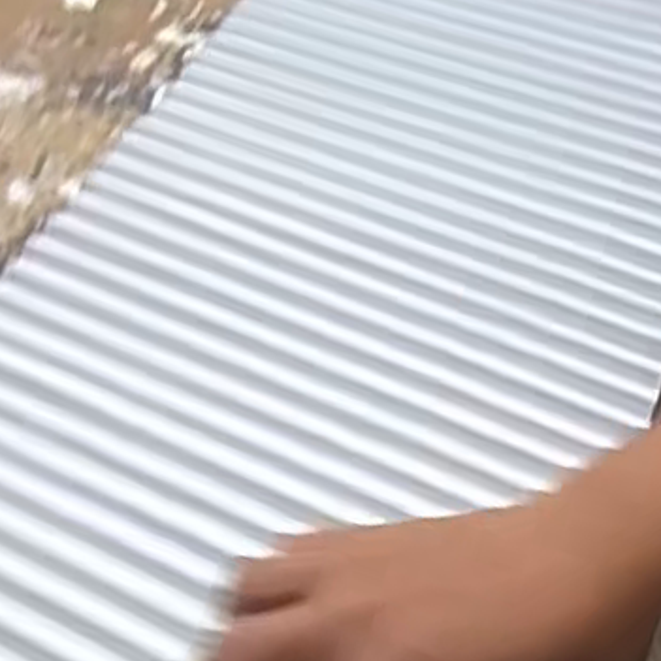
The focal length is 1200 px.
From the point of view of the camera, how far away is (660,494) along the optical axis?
0.383 m

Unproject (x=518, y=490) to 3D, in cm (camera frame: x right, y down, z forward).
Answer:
(10.1, 8.5, 65.6)

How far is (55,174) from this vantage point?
72.9 centimetres

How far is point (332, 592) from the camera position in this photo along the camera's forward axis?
39.5cm

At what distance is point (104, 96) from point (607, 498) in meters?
0.486

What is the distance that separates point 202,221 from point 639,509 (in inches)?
16.49

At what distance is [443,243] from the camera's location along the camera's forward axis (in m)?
0.728

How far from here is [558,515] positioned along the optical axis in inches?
15.42

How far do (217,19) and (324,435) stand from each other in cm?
30.4

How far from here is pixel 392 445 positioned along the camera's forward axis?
2.196ft

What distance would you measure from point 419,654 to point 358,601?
1.01 inches

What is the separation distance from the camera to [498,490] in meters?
0.656

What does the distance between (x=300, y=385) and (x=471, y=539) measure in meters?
0.305

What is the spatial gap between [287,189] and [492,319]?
0.507ft

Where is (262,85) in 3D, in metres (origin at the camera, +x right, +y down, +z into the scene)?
(-0.045, -0.161, 0.778)

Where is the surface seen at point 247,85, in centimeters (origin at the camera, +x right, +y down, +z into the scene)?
(-5.5, -16.1, 77.8)

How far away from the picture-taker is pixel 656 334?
27.16 inches

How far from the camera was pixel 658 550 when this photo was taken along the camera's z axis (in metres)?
0.378
